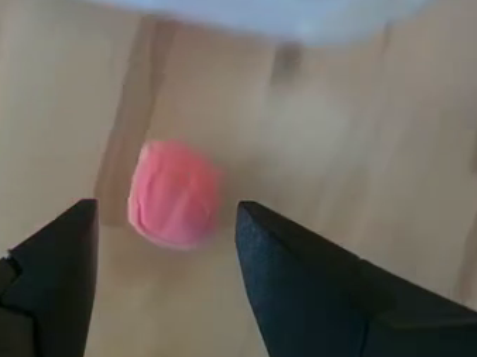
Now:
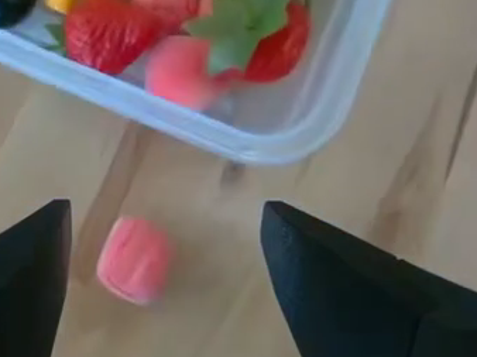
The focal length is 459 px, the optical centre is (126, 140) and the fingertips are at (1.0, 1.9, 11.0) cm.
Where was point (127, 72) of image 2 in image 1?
out of view
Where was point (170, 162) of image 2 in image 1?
[202, 62]
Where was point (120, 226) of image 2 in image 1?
[148, 159]
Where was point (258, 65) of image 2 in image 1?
out of view
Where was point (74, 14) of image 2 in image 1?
out of view
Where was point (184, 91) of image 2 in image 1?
out of view
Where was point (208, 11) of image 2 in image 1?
out of view
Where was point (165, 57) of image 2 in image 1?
out of view
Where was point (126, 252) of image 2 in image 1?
[159, 191]
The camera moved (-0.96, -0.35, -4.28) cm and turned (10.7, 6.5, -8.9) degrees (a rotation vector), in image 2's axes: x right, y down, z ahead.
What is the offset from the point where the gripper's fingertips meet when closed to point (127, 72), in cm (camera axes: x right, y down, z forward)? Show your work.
Same point in image 1: out of view, so can't triangulate
Depth ≈ 17.7 cm
Right of the camera = (x - centre x) * depth / focal length = (127 - 126) * 17.7 / 459 = 0.0 cm
Down from the camera = (y - centre y) * depth / focal length = (72 - 140) * 17.7 / 459 = -2.6 cm
From the fingertips = (right, down, depth) - fingertips = (0.0, -2.6, 17.7) - (1.0, 1.9, 11.0) = (-1.0, -4.5, 6.7) cm
Between the fingers? no
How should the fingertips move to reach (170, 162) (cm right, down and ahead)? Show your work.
Same point in image 1: (202, 62)
Lens distortion: small
Corrected for the turn = (202, 62) rotated by (-10.7, -6.5, 8.9) degrees = (153, 157)
Disparity in x = 153 - 170 = -17 px
Pixels from centre = 153 - 126 = 27 px
Depth = (focal length * move right - pixels from centre * move ahead) / disparity = (459 * (-0.96) - 27 * (-4.28)) / (-17) = (-440.64 - (-115.56)) / (-17) = -325.08 / (-17) = 19.1 cm
Right of the camera = (x - centre x) * depth / focal length = (170 - 126) * 19.1 / 459 = 1.8 cm
Down from the camera = (y - centre y) * depth / focal length = (162 - 140) * 19.1 / 459 = 0.9 cm
From the fingertips = (right, down, depth) - fingertips = (1.8, 0.9, 19.1) - (1.0, 1.9, 11.0) = (0.8, -1.0, 8.1) cm
Between the fingers? no
